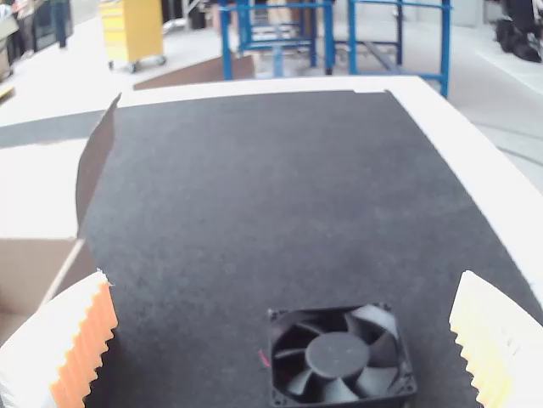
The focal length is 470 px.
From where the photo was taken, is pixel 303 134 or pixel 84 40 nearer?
pixel 303 134

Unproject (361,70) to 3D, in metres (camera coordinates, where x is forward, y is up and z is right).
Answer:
(3.917, 1.274, 0.741)

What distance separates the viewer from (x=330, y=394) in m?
0.275

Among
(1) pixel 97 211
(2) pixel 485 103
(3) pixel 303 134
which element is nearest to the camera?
(1) pixel 97 211

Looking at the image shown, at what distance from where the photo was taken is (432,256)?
43.9 centimetres

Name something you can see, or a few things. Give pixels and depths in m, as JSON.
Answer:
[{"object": "cooling fan", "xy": [339, 368], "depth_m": 0.289}]

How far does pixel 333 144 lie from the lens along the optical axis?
0.690 meters

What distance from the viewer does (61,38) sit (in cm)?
629.4

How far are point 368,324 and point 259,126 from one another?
20.13 inches

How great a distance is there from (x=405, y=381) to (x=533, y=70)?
596.6cm

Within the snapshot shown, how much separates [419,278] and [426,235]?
2.98 inches

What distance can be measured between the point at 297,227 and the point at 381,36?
5365 millimetres

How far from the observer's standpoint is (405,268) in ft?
1.401

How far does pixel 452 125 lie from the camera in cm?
77.2

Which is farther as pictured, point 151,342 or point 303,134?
point 303,134

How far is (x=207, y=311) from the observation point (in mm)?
389

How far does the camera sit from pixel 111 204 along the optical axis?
1.846 ft

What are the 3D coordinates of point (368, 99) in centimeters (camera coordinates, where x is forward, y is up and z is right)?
(88.8, 22.6, 17.9)
